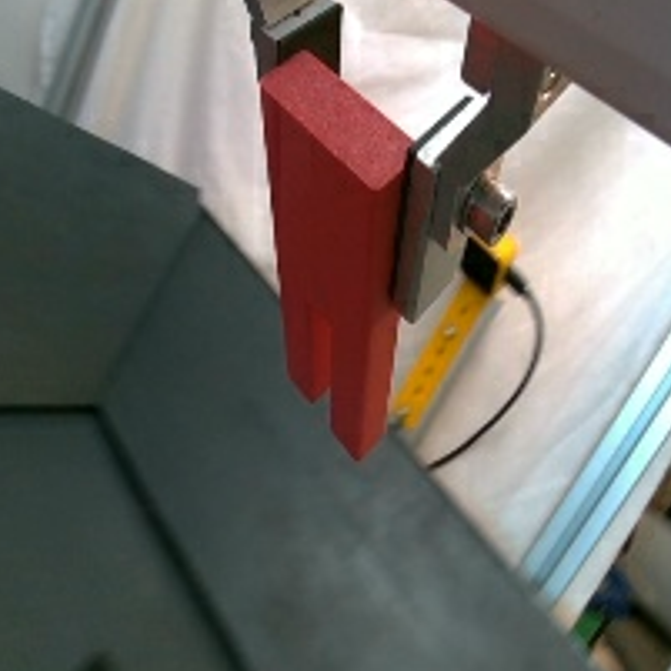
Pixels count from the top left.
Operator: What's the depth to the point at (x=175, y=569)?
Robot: Approx. 43.3 centimetres
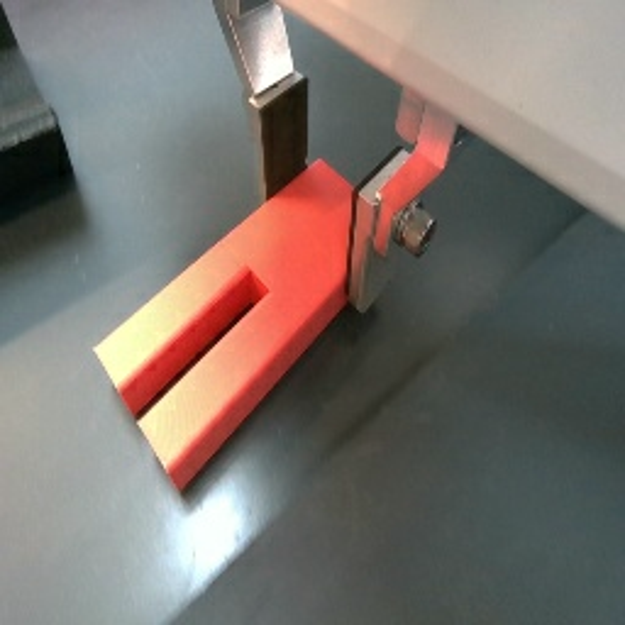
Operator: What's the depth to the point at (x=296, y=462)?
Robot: Approx. 12.3 centimetres
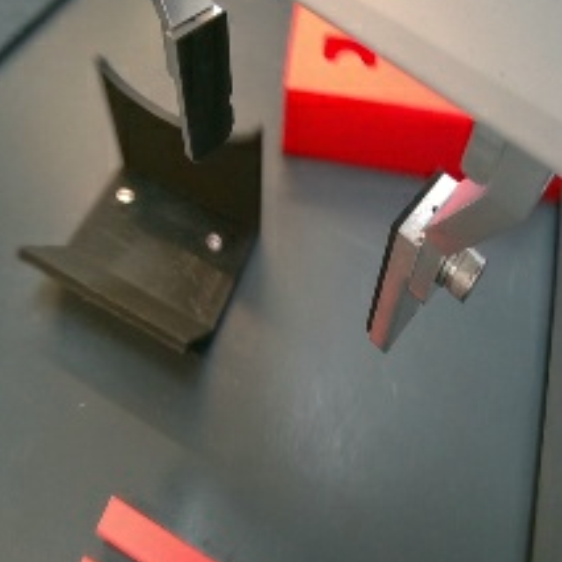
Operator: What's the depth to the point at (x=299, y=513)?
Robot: Approx. 22.7 centimetres
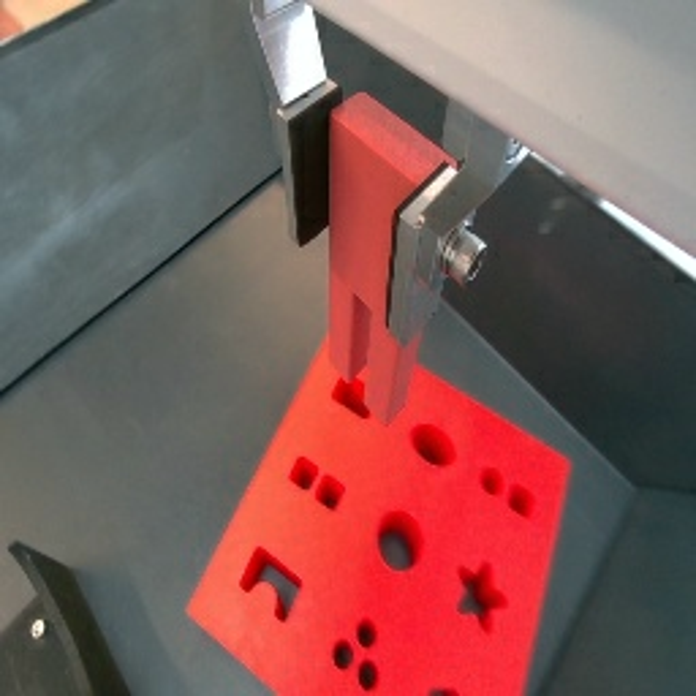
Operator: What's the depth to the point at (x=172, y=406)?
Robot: Approx. 43.0 centimetres
